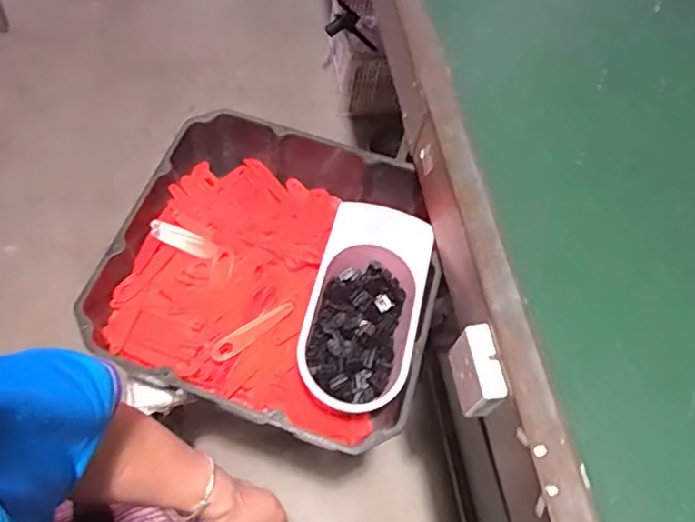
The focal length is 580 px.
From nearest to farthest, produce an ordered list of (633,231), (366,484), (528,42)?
1. (633,231)
2. (528,42)
3. (366,484)

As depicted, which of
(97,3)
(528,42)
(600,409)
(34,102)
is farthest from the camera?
(97,3)

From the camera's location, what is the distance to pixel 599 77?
882 mm

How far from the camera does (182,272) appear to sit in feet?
2.716

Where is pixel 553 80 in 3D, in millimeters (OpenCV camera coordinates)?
(300, -263, 873)

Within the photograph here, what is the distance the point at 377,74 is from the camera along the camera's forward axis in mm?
1710

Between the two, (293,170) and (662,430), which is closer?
(662,430)

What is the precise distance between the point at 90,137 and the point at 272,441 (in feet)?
3.226

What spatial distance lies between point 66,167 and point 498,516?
136.5cm

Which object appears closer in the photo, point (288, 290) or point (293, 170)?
point (288, 290)

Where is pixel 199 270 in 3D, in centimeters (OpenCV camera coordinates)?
(-21.4, 1.4, 83.2)

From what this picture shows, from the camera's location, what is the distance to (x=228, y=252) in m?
0.848

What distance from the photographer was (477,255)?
725mm

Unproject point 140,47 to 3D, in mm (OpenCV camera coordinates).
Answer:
(-657, -675, 1818)

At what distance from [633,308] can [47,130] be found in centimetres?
153.7

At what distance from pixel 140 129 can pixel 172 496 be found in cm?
139.0

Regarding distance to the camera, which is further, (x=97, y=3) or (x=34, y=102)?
(x=97, y=3)

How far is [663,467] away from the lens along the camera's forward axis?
62.1 centimetres

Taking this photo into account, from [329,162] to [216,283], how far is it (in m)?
0.273

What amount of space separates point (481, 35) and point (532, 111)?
0.503ft

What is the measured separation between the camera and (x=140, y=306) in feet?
2.623

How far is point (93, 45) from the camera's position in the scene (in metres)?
1.782

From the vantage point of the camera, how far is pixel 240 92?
181.3 centimetres
